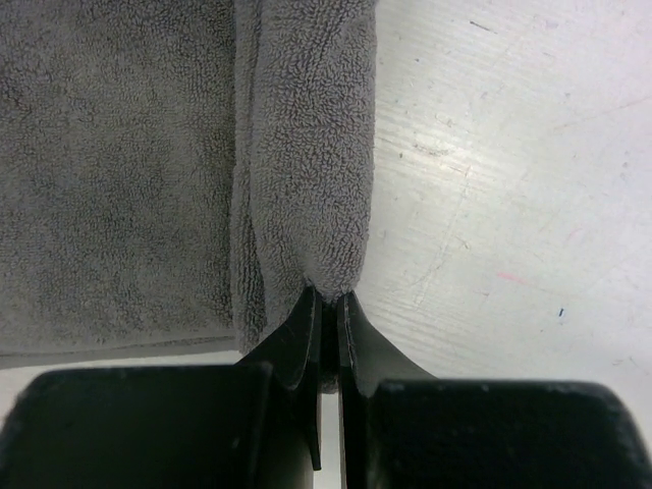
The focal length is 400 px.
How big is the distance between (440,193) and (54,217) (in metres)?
0.17

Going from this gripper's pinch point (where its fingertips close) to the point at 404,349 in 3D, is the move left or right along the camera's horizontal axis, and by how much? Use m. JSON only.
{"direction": "right", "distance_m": 0.036}

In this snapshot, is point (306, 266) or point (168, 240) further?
point (168, 240)

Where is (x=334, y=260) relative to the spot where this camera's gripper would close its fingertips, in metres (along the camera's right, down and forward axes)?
(0.002, -0.015, -0.015)

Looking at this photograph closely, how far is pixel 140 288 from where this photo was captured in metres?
0.18

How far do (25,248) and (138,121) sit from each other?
0.08 meters

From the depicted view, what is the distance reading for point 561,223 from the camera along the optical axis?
194 millimetres

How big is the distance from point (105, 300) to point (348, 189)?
124 mm

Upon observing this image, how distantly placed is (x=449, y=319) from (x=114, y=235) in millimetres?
161

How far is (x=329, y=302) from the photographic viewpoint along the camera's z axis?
5.25 inches

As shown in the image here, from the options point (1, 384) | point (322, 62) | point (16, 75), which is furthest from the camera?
point (1, 384)

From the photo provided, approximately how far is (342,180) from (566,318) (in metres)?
0.14

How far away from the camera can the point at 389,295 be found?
19.3cm

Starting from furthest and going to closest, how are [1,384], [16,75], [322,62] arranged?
[1,384]
[16,75]
[322,62]

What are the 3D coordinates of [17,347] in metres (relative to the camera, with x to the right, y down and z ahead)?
(-0.145, 0.044, 0.181)

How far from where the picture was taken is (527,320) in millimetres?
200

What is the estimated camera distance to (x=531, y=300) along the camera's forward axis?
0.651 ft

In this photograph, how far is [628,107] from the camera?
187mm

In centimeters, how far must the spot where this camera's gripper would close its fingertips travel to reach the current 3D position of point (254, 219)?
4.1

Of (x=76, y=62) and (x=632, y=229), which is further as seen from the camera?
(x=632, y=229)

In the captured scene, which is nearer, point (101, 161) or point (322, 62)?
point (322, 62)

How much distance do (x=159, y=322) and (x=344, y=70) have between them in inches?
5.31

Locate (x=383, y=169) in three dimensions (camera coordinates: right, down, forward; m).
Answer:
(0.023, -0.037, 0.184)

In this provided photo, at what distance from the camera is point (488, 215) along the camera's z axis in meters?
0.19

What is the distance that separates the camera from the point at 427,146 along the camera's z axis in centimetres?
18.4

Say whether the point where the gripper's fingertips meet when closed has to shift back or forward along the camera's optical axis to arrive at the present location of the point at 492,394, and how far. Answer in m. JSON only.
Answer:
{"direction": "back", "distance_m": 0.117}

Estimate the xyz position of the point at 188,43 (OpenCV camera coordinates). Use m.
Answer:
(-0.061, -0.088, 0.168)
